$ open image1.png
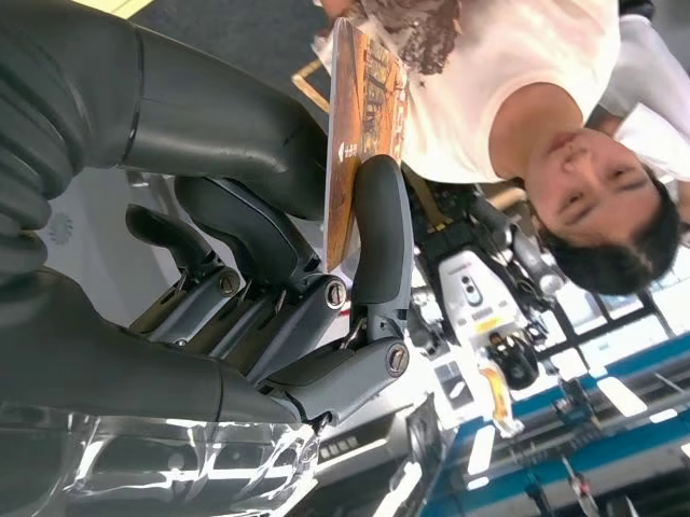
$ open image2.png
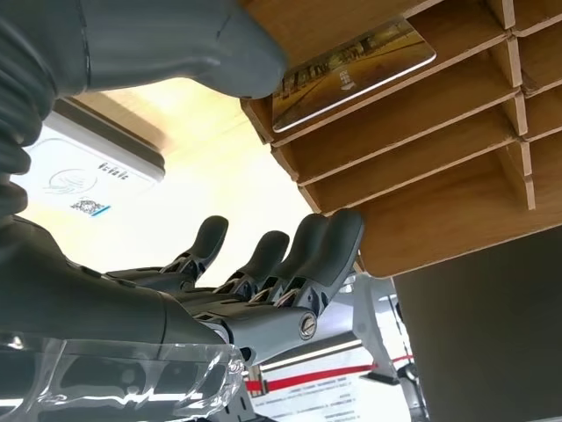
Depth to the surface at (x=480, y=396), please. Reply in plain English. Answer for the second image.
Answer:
That's 8.9 inches.
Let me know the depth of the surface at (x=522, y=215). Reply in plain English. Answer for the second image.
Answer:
It's about 7.7 inches away.
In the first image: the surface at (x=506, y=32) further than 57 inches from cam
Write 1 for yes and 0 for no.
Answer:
0
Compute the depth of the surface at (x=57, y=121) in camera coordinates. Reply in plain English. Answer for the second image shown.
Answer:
Roughly 8.5 inches.
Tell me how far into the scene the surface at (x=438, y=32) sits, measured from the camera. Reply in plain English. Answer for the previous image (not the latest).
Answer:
Close to 26.8 inches.
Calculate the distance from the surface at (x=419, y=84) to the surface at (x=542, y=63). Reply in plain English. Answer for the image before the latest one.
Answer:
Best guess: 7.0 inches.
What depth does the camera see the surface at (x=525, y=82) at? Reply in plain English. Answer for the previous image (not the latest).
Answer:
About 25.2 inches.
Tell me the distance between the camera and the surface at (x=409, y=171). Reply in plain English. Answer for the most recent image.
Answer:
It's 7.1 inches away.
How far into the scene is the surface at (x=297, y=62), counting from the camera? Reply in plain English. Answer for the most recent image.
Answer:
Maybe 5.7 inches.
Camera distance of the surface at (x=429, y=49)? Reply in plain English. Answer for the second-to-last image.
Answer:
It's 27.1 inches away.
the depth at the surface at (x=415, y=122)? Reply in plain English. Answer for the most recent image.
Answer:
That's 6.5 inches.
